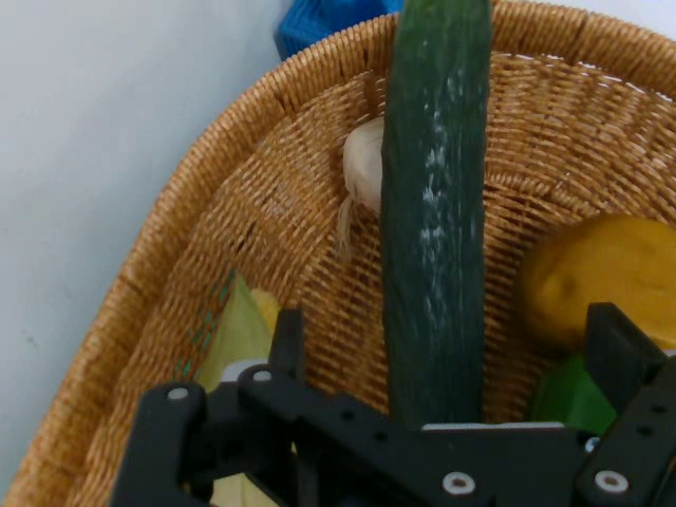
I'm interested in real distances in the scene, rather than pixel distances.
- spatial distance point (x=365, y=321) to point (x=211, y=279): 2.8 inches
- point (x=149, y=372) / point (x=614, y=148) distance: 8.7 inches
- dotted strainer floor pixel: Not visible
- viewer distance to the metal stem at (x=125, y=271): Not visible
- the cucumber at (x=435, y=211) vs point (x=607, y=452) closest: Point (x=607, y=452)
